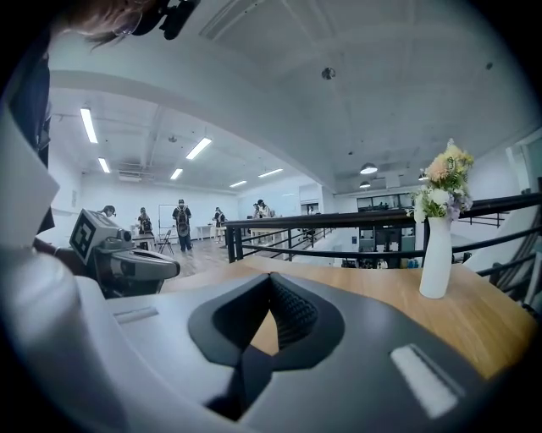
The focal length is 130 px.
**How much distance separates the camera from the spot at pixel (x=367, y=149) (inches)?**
132.6 inches

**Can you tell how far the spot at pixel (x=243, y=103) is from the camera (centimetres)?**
138.4 centimetres

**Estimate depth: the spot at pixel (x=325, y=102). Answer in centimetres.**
211.6 centimetres

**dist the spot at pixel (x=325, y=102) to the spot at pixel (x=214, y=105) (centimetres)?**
235.6 centimetres

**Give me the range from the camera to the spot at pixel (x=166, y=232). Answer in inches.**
165.1 inches

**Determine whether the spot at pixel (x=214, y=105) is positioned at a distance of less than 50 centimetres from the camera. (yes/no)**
no

